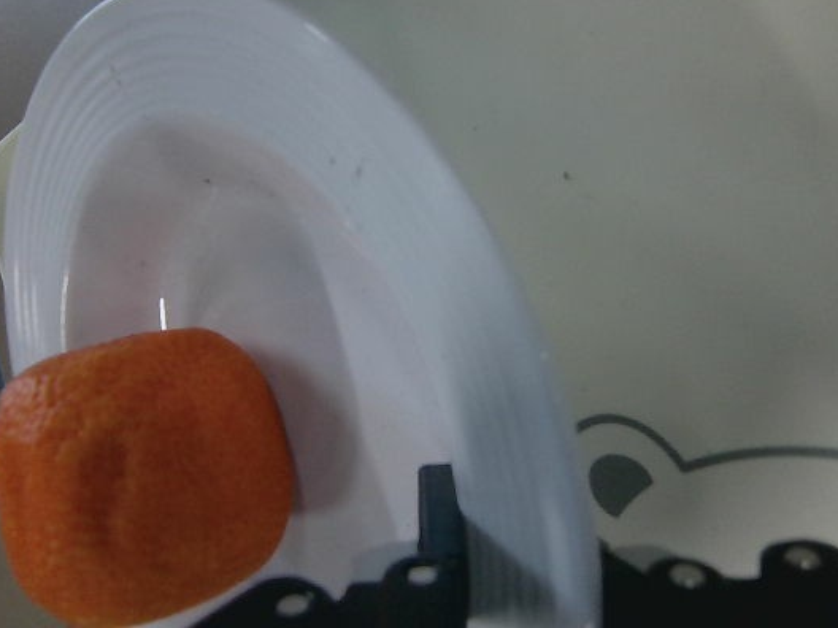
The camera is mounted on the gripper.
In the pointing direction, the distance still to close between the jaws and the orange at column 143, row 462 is 2.6 cm.
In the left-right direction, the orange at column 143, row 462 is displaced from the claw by 8.1 cm left.
